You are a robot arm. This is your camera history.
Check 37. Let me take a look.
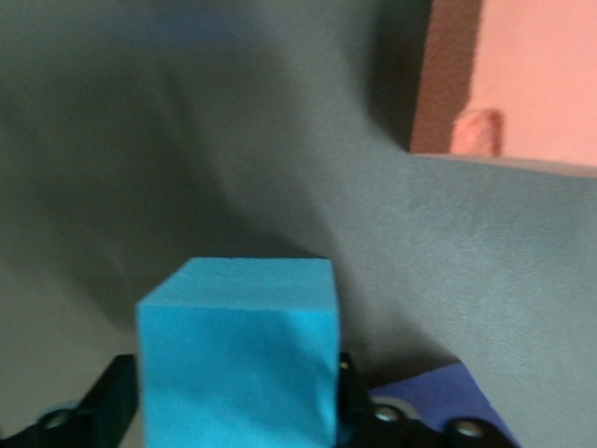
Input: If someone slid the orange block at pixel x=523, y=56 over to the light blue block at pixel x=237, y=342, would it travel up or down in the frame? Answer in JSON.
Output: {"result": "down"}
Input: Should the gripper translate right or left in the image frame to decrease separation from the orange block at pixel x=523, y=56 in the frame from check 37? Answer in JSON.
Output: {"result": "right"}
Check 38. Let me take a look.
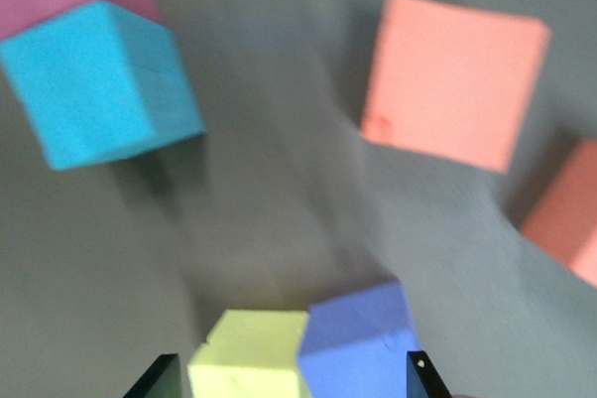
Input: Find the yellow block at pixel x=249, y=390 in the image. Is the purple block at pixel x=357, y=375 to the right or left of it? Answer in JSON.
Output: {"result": "right"}
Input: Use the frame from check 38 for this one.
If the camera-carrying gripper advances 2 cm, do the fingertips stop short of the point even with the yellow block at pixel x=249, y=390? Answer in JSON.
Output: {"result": true}
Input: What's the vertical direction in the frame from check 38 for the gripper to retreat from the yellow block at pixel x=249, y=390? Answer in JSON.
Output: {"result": "up"}
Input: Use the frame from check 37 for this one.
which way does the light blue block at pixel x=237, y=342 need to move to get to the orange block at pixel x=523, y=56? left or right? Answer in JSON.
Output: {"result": "right"}
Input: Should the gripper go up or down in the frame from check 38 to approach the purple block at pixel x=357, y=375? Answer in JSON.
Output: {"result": "down"}
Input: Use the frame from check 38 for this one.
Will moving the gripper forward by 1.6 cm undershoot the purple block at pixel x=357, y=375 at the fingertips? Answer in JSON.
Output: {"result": true}
